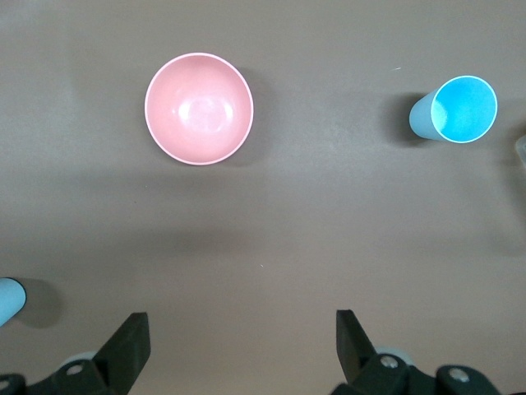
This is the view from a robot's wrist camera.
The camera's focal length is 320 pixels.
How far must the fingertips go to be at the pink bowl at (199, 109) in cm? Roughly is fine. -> 33 centimetres
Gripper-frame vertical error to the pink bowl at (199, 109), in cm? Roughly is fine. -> up 15 centimetres
